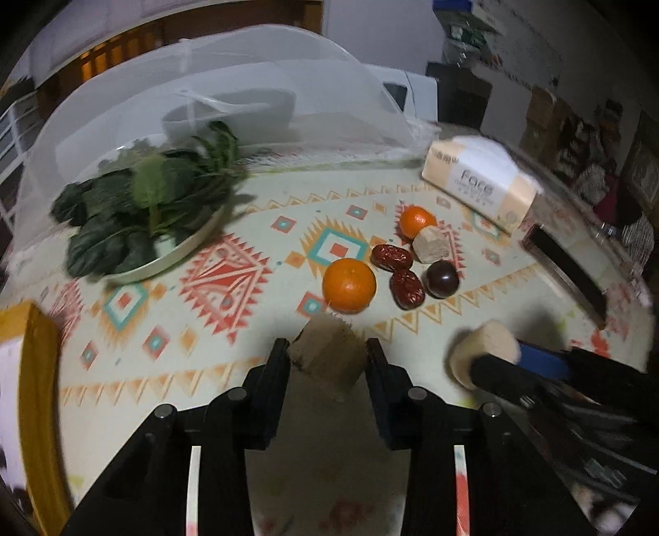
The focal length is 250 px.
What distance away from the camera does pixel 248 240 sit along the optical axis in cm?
20.2

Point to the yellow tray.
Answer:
(37, 395)

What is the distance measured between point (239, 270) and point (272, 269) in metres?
0.026

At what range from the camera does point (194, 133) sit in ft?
0.642

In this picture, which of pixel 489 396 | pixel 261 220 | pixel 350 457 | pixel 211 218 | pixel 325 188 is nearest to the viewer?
pixel 350 457

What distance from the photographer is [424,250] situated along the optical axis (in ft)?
0.607

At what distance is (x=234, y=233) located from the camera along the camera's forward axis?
8.10 inches

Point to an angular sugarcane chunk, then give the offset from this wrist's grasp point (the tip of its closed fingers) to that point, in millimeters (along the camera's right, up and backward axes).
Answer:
(328,358), offset (0, 1, 27)

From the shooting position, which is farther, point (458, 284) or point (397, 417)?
point (458, 284)

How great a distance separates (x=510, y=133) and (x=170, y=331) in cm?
265.6

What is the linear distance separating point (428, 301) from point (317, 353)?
0.348 ft

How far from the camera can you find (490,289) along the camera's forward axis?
0.611 feet

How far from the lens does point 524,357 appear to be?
11.7 cm

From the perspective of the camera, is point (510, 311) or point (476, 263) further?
point (476, 263)

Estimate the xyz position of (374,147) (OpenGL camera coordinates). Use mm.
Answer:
(59, 166, -284)

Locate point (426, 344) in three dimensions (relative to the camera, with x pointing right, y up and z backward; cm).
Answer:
(6.4, -4.3, -15.3)

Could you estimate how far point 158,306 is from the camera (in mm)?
155

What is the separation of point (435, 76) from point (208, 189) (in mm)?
1548

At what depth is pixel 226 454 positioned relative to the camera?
50 millimetres
